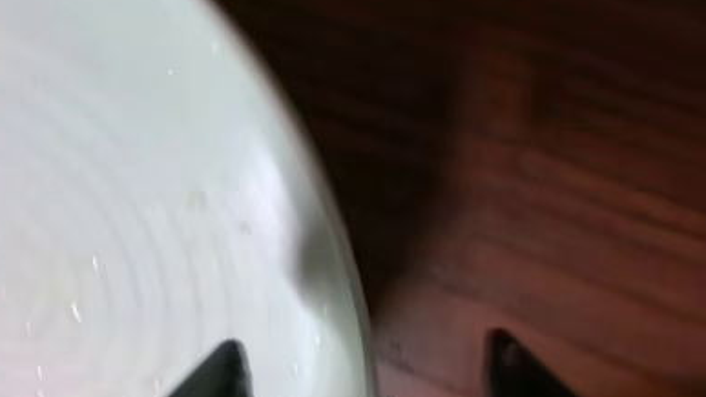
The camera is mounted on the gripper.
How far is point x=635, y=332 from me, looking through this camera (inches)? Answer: Approx. 5.6 inches
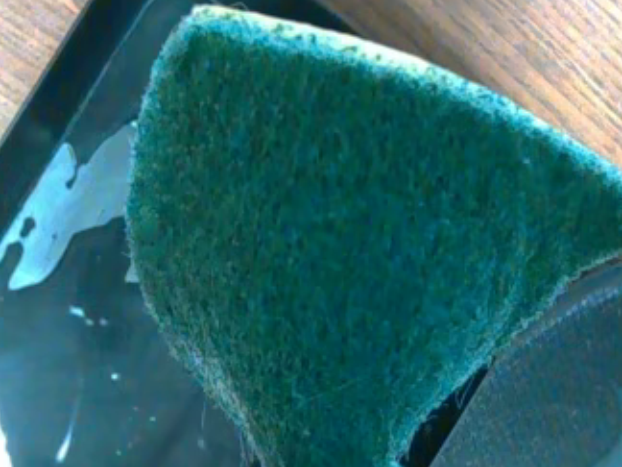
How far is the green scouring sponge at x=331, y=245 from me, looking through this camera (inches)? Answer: Approx. 2.7 inches
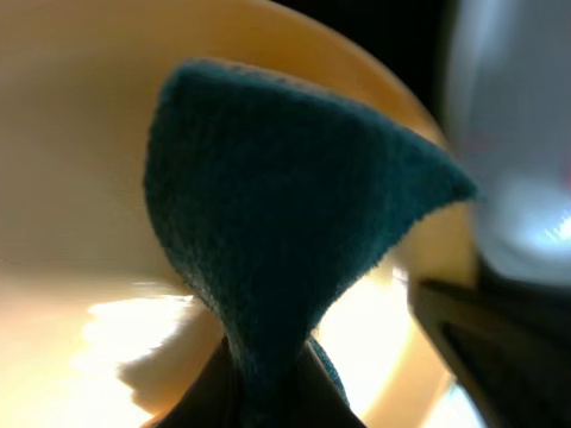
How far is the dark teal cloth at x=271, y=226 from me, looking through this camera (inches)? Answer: Approx. 3.3 inches
